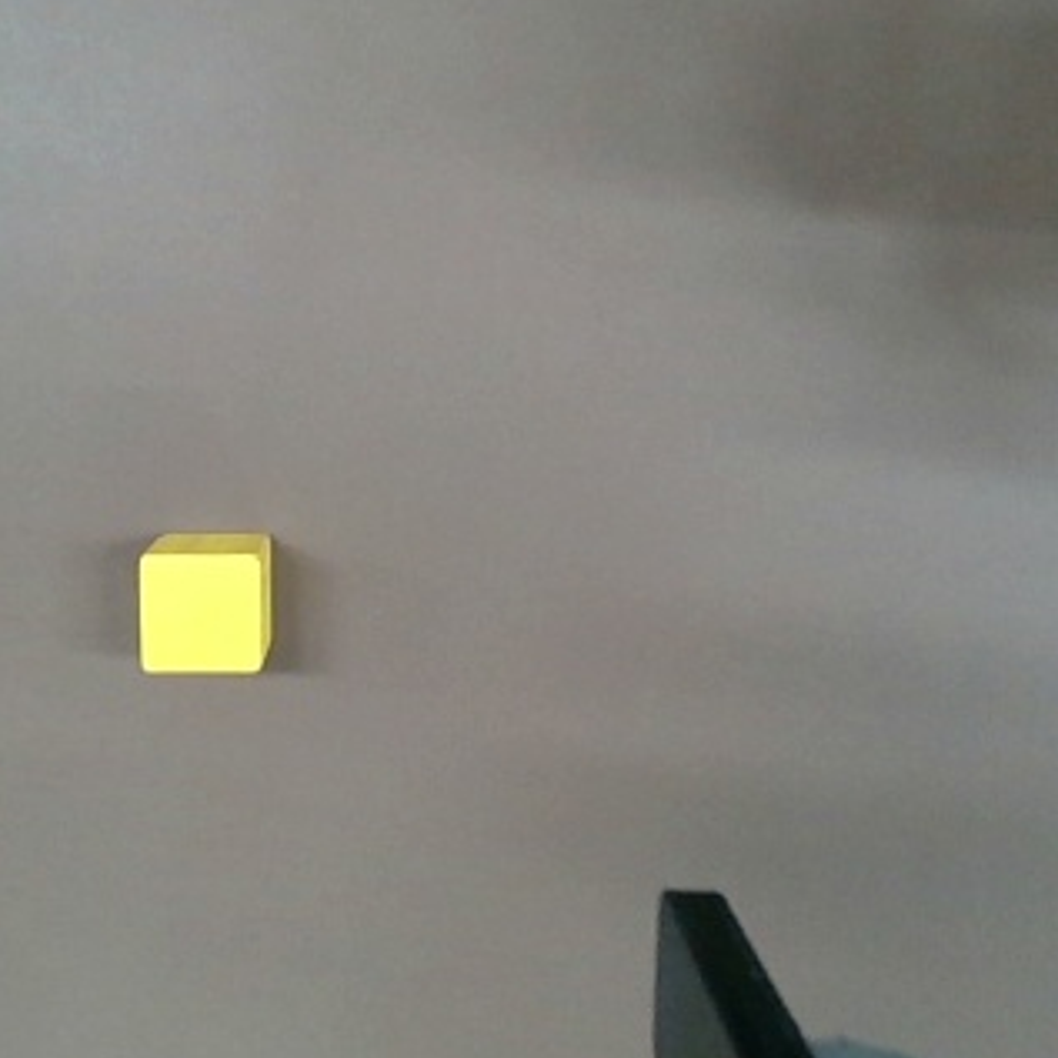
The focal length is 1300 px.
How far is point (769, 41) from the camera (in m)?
0.541
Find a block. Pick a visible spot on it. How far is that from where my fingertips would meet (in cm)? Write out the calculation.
Where the fingertips would meet: pixel (290, 922), depth ≈ 16.4 cm
Block: pixel (208, 605), depth ≈ 52.5 cm
Ahead = object depth − fingertip depth = 52.5 − 16.4 = 36.1 cm
Right of the fingertips ≈ -5.7 cm
Down from the fingertips ≈ 0.2 cm
Distance = √(ahead² + right² + down²) = √(36.1² + (-5.7)² + 0.2²) = 36.5 cm
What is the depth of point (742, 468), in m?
0.564
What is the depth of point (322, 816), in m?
0.587
